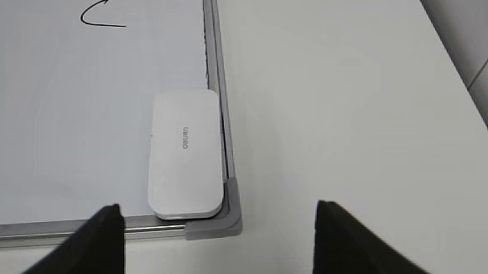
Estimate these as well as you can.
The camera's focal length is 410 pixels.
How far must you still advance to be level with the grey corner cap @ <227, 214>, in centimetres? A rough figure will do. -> approximately 17 cm
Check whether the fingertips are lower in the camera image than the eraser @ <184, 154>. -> yes
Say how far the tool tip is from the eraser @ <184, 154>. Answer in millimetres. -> approximately 236 mm
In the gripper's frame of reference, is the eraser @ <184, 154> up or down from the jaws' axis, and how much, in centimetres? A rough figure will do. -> down 8 cm
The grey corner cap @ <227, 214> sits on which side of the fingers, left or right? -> right
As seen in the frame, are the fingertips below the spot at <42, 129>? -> yes
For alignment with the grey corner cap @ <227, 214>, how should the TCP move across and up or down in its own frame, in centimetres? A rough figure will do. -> right 1 cm and down 11 cm
